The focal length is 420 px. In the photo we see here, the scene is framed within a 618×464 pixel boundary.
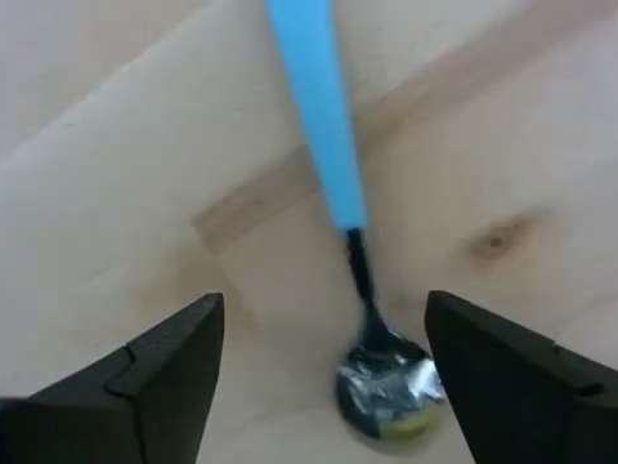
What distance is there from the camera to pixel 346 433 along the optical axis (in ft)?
0.401

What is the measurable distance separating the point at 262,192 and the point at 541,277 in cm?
7.7

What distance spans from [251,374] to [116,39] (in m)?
0.100

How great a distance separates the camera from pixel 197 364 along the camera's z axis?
8.2 centimetres

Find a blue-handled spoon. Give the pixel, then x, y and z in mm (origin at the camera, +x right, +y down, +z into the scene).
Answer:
(317, 142), at (2, -22, 103)

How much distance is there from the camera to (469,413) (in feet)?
0.288

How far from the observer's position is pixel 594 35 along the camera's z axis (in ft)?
0.333

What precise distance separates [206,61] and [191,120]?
16mm

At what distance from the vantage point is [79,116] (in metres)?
0.113

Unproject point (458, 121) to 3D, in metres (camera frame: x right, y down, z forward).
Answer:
(0.037, -0.028, 0.106)

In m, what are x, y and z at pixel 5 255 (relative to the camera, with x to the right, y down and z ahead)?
(-0.092, 0.007, 0.121)

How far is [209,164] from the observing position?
0.369 feet

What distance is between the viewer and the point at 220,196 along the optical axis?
0.114 m

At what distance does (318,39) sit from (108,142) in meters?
0.063

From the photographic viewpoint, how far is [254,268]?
4.57 inches
